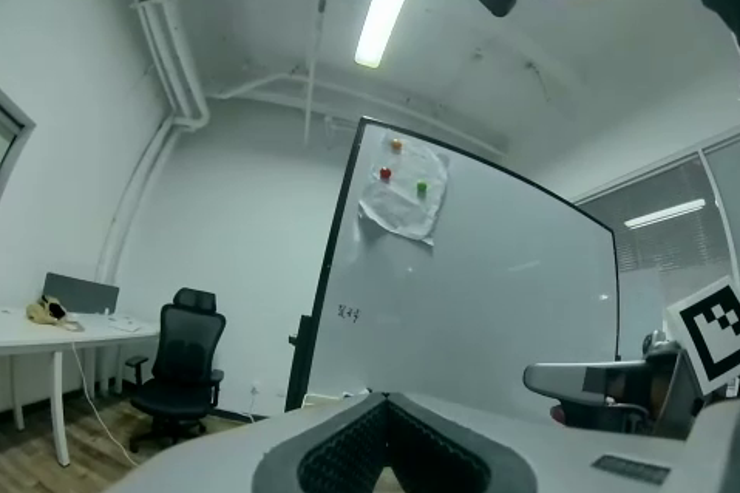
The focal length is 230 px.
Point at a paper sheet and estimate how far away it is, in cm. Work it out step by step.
Location: (393, 201)
Edges: (370, 174), (443, 201)
Size in pixels = sqrt((443 - 370)^2 + (201 - 174)^2) = 78 px
Physical size: about 20.5 cm
Depth = focal length * physical size / size in pixels = 230 * 20.5 / 78 = 60.4 cm
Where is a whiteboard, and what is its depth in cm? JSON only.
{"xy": [512, 286], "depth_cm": 63.0}
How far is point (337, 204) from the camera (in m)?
0.535
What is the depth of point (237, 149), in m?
2.027
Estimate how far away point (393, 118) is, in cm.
239.3
